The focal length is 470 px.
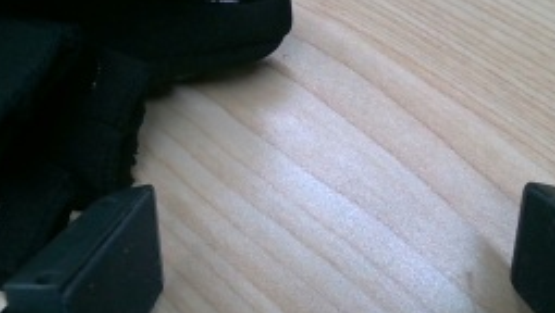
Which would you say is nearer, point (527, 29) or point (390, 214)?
point (390, 214)

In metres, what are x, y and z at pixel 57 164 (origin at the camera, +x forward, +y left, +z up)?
(0.104, 0.048, -0.002)

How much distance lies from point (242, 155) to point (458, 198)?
5.4 cm

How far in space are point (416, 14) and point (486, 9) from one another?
0.022 m

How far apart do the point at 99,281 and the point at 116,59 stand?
0.061m

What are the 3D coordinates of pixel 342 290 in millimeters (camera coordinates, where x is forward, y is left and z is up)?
(101, -14, -29)

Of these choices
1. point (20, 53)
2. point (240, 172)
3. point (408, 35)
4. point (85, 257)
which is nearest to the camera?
point (85, 257)

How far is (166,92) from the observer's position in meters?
0.131

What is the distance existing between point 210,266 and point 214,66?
53mm

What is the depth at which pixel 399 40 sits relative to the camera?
0.456 ft

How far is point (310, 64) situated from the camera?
0.135 metres

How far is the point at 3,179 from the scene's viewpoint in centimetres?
10.2

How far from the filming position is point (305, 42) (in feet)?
0.457

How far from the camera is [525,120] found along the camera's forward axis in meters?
0.123

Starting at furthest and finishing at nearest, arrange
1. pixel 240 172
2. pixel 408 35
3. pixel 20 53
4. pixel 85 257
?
pixel 408 35 > pixel 240 172 > pixel 20 53 > pixel 85 257

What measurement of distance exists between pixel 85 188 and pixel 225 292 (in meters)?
0.037

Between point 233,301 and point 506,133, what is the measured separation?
0.081 metres

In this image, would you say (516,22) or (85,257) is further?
(516,22)

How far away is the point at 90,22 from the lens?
0.375 ft

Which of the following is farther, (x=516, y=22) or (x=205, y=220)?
(x=516, y=22)

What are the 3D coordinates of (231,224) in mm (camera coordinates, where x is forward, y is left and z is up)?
(110, 10, -16)

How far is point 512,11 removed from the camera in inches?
5.68

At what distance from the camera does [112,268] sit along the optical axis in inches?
2.70
